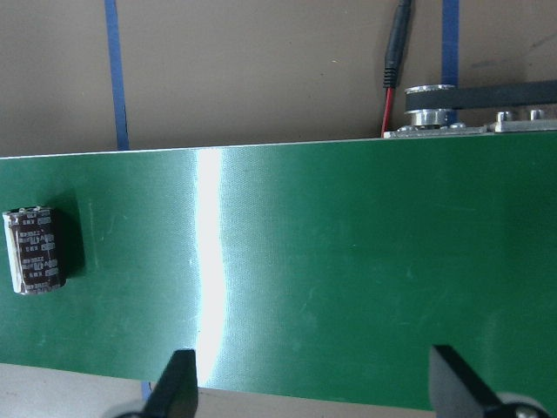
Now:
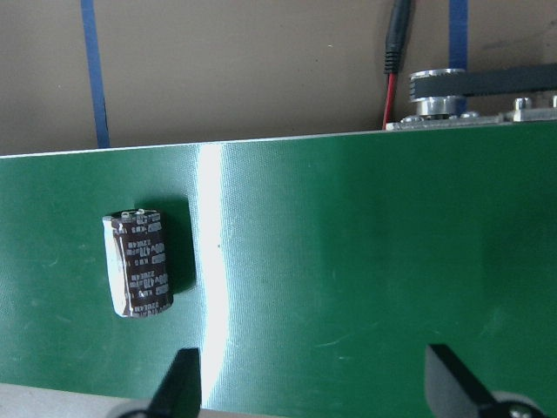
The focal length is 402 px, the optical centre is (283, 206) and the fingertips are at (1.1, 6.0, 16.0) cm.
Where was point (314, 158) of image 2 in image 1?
[317, 161]
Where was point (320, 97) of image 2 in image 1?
[324, 108]
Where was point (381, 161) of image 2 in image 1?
[378, 165]
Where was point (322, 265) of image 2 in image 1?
[319, 259]
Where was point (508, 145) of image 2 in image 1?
[492, 153]
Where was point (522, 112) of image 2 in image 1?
[503, 124]
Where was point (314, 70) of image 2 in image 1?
[320, 83]
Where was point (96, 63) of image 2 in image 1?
[118, 72]
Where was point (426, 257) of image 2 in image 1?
[421, 253]
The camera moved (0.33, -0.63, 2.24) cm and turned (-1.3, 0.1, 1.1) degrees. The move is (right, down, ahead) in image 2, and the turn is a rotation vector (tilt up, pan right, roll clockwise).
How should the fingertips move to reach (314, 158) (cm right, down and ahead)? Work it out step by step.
Match in image 1: (317, 161)
Lens distortion: small
Corrected for the turn = (317, 161) rotated by (1.3, -0.1, -1.1) degrees = (315, 151)
Shift in y = 151 − 158 = -7 px, too small to triangulate
Estimated depth ≈ 19.6 cm
Right of the camera = (x − centre x) × depth ÷ focal length = (314 − 283) × 19.6 ÷ 402 = 1.5 cm
Down from the camera = (y − centre y) × depth ÷ focal length = (158 − 206) × 19.6 ÷ 402 = -2.3 cm
Offset = (right, down, depth) − fingertips = (1.5, -2.3, 19.6) − (1.1, 6.0, 16.0) = (0.4, -8.3, 3.6) cm
Between the fingers? no
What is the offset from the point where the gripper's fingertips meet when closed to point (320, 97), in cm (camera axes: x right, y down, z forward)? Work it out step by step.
Match in image 1: (324, 108)
Lens distortion: small
Corrected for the turn = (324, 108) rotated by (1.3, -0.1, -1.1) degrees = (322, 98)
Shift in x = 322 − 320 = 2 px, too small to triangulate
Estimated depth ≈ 25.5 cm
Right of the camera = (x − centre x) × depth ÷ focal length = (320 − 283) × 25.5 ÷ 402 = 2.3 cm
Down from the camera = (y − centre y) × depth ÷ focal length = (97 − 206) × 25.5 ÷ 402 = -6.9 cm
Offset = (right, down, depth) − fingertips = (2.3, -6.9, 25.5) − (1.1, 6.0, 16.0) = (1.2, -12.9, 9.5) cm
Between the fingers? no
